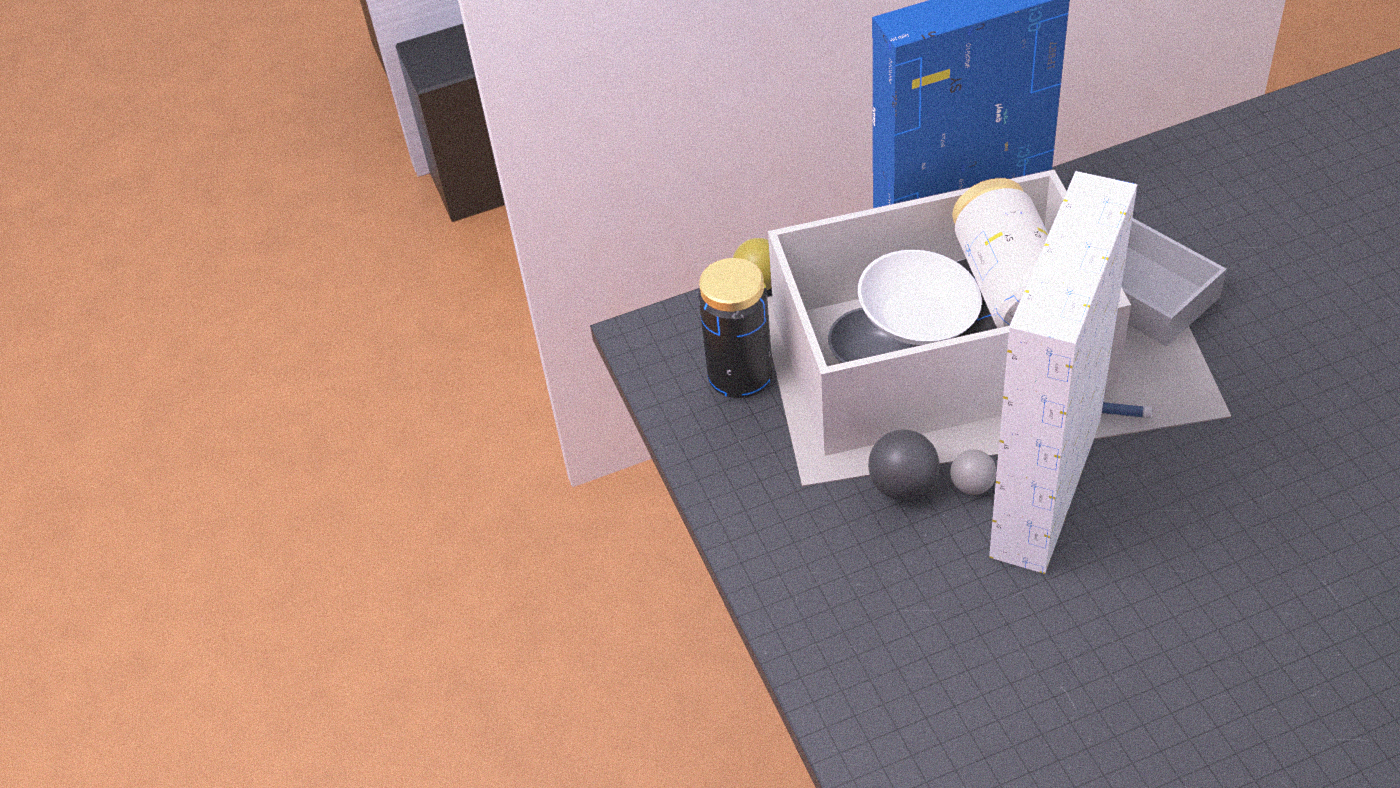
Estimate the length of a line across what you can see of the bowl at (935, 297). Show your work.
True size ≈ 11.8 cm
Edge pixels: (859, 297), (980, 297)
Size in the image = 980 - 859 = 121 px
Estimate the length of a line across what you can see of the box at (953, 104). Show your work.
True size ≈ 19.7 cm
Edge pixels: (872, 104), (1058, 104)
Size in the image = 1058 - 872 = 186 px
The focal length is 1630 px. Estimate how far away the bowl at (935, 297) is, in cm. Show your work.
Distance = focal length * true size / size in the image = 1630 * 11.8 / 121 = 159.0 cm
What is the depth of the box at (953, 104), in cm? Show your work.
Distance = focal length * true size / size in the image = 1630 * 19.7 / 186 = 172.6 cm
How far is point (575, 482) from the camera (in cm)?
240.4
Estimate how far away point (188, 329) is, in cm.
269.4
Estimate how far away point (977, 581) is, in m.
1.49
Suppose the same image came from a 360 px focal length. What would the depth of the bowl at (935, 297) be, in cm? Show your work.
Distance = focal length * true size / size in the image = 360 * 11.8 / 121 = 35.1 cm
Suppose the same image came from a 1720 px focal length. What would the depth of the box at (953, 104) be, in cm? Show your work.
Distance = focal length * true size / size in the image = 1720 * 19.7 / 186 = 182.2 cm
